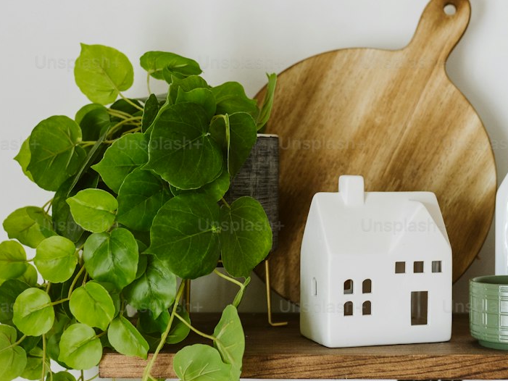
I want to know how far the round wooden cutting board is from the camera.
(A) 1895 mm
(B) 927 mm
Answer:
B
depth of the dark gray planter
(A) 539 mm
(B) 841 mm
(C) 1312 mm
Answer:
B
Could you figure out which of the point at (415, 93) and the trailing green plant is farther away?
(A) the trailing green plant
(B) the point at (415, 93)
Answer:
B
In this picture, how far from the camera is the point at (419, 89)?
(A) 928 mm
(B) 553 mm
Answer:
A
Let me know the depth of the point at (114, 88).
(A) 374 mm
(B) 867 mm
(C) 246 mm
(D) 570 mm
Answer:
B
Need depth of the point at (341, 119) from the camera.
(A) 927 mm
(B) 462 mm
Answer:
A
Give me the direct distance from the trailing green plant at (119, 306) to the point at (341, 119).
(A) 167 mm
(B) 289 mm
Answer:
B
